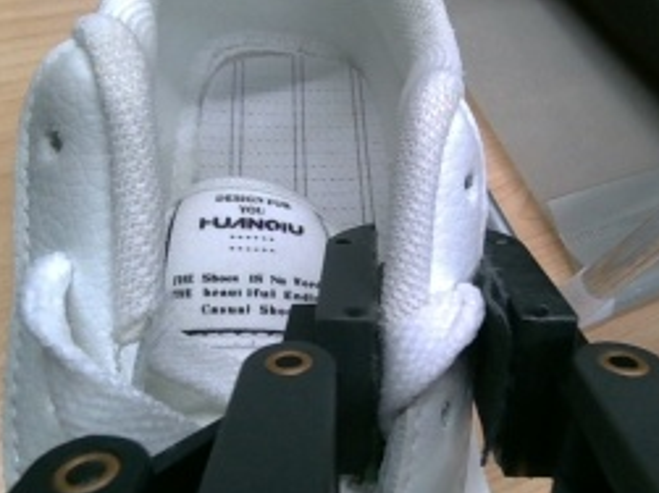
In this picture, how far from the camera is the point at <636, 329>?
Roughly 0.186 m from the viewpoint.
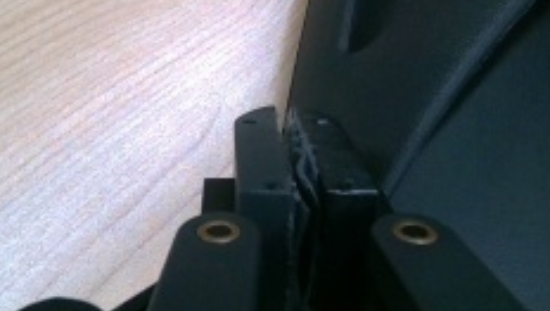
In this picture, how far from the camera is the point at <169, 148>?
Roughly 0.135 m from the viewpoint.
